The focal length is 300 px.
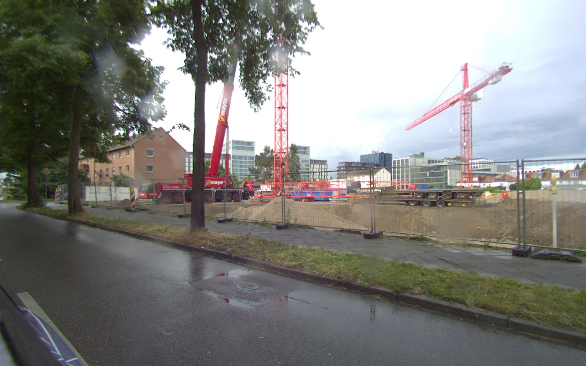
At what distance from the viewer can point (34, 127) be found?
2518 cm

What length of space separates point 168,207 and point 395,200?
25330mm

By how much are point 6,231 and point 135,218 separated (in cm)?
508

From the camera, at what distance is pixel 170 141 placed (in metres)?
57.2

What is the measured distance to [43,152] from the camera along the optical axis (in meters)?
26.5

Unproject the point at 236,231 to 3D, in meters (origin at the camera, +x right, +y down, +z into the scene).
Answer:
(-1.79, 1.66, 10.58)

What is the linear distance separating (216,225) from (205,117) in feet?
16.5

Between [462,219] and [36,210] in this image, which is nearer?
[36,210]

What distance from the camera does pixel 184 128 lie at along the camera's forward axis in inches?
346

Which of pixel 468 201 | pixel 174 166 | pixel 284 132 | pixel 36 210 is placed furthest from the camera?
pixel 284 132

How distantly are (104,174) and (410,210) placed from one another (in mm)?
58481

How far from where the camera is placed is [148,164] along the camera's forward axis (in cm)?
5396

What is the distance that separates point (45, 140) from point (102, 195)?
54.0 ft

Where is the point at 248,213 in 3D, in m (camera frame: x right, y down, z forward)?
(-4.13, 3.18, 31.19)

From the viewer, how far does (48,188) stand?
48.3m

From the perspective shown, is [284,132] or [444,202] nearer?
[444,202]

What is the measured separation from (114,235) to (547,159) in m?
12.4

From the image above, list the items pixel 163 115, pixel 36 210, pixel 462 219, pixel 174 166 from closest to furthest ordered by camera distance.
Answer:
pixel 163 115
pixel 36 210
pixel 462 219
pixel 174 166

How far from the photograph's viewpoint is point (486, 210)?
27.6 metres

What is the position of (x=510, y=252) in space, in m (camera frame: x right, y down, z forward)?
(14.75, 4.56, 20.24)

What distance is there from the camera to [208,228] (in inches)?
395

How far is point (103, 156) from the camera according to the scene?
92.2 feet

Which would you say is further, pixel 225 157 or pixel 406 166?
pixel 225 157
